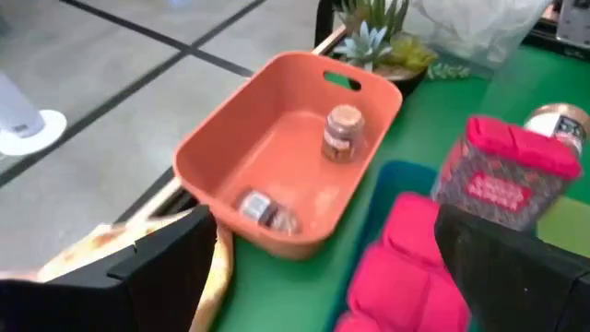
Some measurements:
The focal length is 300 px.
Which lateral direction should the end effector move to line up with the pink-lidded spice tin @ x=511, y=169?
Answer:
right
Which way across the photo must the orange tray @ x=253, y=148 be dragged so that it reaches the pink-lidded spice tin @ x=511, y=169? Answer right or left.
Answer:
right
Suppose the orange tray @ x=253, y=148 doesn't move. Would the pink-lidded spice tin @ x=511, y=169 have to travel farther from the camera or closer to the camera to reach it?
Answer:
farther
